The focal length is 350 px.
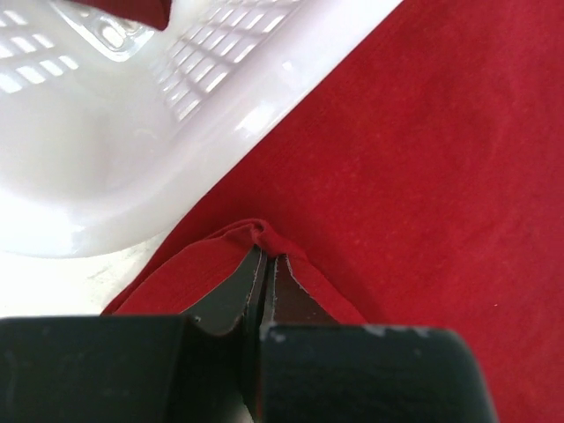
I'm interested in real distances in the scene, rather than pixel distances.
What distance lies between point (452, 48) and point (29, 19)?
0.209m

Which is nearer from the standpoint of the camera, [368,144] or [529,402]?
[368,144]

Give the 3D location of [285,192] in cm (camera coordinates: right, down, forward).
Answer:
(0.4, -1.3, 20.4)

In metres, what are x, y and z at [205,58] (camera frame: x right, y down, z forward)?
(-0.025, -0.054, 0.119)

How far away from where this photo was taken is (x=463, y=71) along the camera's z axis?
0.677 feet

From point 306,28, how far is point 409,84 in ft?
0.449

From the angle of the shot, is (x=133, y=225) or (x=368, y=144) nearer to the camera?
(x=133, y=225)

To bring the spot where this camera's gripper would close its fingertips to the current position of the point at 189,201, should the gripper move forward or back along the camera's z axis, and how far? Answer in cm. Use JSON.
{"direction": "back", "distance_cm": 5.8}

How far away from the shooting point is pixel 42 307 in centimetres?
19.1

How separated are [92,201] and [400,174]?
18.2 centimetres

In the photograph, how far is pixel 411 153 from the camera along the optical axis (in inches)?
8.51

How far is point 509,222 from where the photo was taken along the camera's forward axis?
0.846ft

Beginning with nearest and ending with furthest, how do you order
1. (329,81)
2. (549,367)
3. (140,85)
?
(140,85) → (329,81) → (549,367)

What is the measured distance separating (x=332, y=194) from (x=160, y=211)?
13.7cm

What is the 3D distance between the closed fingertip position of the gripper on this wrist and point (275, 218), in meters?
0.060

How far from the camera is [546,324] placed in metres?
0.311

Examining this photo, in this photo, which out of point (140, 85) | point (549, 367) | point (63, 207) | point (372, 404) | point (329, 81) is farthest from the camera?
point (549, 367)

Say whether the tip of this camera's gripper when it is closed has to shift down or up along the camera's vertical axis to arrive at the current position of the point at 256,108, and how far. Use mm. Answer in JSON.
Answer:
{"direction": "up", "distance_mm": 44}

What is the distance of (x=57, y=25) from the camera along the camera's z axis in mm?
147

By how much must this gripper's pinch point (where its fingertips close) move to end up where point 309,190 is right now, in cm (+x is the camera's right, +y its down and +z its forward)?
(2.3, -3.1, 5.8)

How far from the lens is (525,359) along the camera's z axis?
0.320m

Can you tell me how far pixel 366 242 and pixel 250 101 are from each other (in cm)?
16.4

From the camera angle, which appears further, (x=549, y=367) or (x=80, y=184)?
(x=549, y=367)

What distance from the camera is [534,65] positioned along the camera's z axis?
0.218 metres

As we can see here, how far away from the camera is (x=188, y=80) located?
4.61 inches

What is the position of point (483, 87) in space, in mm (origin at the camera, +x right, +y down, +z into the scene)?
(127, -79, 214)

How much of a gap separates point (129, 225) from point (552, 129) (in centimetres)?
28.2
